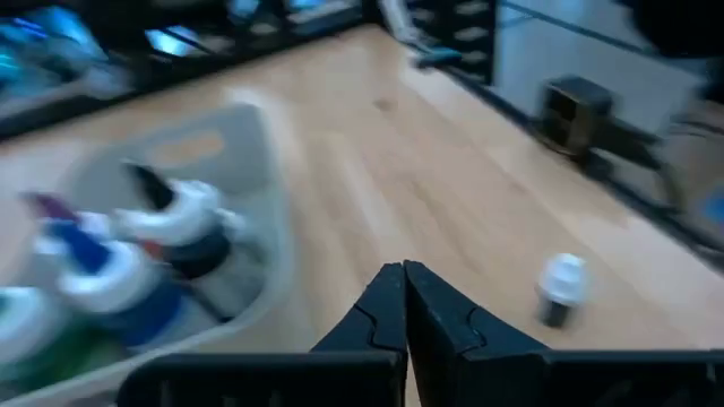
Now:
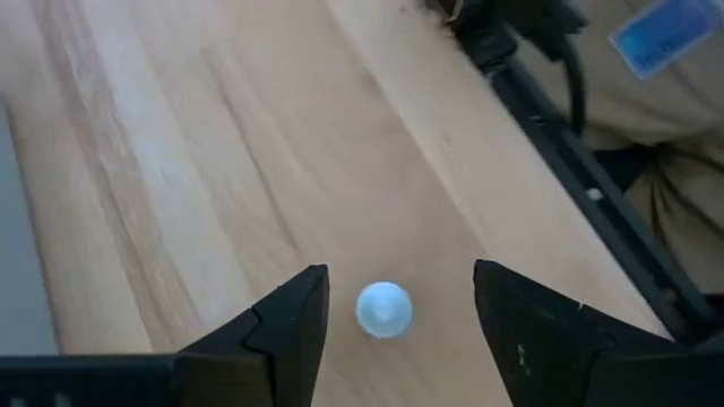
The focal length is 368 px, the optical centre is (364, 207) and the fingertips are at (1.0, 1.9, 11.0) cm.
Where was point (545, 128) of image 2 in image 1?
[654, 212]
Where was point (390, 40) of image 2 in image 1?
[530, 167]
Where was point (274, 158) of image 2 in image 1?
[457, 225]
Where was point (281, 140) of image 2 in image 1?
[460, 216]
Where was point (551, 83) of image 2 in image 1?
[652, 188]
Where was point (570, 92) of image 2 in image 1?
[668, 190]
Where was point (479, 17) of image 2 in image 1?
[592, 151]
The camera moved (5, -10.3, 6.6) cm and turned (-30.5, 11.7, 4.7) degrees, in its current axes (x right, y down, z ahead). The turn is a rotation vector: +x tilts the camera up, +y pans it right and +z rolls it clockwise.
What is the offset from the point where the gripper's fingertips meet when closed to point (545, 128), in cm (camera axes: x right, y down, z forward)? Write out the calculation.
Same point in image 1: (654, 212)
Lens distortion: small
With the camera's turn undone = (654, 212) rotated by (30.5, -11.7, -4.7) degrees = (572, -12)
Disparity in y = -12 - 128 = -140 px
Pixels from centre = -12 - 207 = -219 px
Depth = (focal length · move down - pixels from centre · move ahead) / disparity = (368 · (-10.3) - (-219) · 6.6) / (-140) = (-3790.4 - (-1445.4)) / (-140) = -2345 / (-140) = 16.8 cm
Right of the camera = (x - centre x) · depth / focal length = (545 - 364) · 16.8 / 368 = 8.3 cm
Down from the camera = (y - centre y) · depth / focal length = (128 - 207) · 16.8 / 368 = -3.6 cm
Offset = (right, down, depth) - fingertips = (8.3, -3.6, 16.8) - (1.0, 1.9, 11.0) = (7.3, -5.5, 5.8) cm
Is that point where the fingertips would close? no
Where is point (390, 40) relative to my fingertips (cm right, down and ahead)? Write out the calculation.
Same point in image 1: (530, 167)
Lens distortion: small
With the camera's turn undone = (530, 167) rotated by (30.5, -11.7, -4.7) degrees = (459, -69)
Disparity in y = -69 - 40 = -109 px
Pixels from centre = -69 - 207 = -276 px
Depth = (focal length · move down - pixels from centre · move ahead) / disparity = (368 · (-10.3) - (-276) · 6.6) / (-109) = (-3790.4 - (-1821.6)) / (-109) = -1968.8 / (-109) = 18.1 cm
Right of the camera = (x - centre x) · depth / focal length = (390 - 364) · 18.1 / 368 = 1.3 cm
Down from the camera = (y - centre y) · depth / focal length = (40 - 207) · 18.1 / 368 = -8.2 cm
Offset = (right, down, depth) - fingertips = (1.3, -8.2, 18.1) - (1.0, 1.9, 11.0) = (0.3, -10.1, 7.1) cm
Is that point where the fingertips would close? no
